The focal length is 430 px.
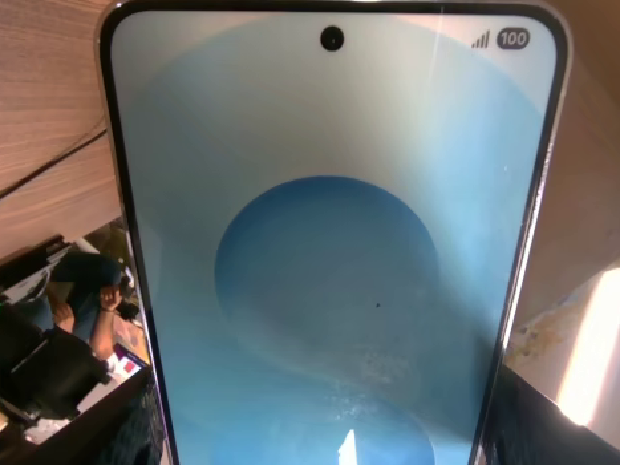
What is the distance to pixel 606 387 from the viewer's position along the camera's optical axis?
200.1cm

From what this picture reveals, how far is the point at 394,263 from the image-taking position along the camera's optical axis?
8.1 cm

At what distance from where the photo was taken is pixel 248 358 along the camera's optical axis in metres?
0.09

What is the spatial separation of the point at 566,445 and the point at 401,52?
64 millimetres

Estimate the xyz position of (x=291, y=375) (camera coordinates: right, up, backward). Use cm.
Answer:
(-0.4, -3.0, -9.1)

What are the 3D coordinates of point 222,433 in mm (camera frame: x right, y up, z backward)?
(-20, -46, -98)

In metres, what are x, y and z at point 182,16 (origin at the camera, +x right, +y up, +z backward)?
(-0.019, 0.033, -0.066)

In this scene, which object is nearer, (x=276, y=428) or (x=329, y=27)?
(x=329, y=27)

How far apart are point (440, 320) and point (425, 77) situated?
4.6cm

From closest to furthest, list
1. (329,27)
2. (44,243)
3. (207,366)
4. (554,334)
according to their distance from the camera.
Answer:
1. (329,27)
2. (207,366)
3. (44,243)
4. (554,334)

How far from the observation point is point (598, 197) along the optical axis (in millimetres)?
828

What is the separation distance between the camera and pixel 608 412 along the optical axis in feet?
6.54

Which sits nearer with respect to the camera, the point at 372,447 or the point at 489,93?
the point at 489,93

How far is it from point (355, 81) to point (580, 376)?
2.36 metres

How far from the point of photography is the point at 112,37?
0.07 metres

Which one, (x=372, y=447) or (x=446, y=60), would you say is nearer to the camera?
(x=446, y=60)

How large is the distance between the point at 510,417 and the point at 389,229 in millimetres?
42

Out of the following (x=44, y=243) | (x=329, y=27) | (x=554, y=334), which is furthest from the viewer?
(x=554, y=334)

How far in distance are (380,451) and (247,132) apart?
77 mm

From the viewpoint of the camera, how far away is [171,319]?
0.283 feet

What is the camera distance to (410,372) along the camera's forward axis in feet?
0.29

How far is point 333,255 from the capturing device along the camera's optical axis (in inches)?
3.19
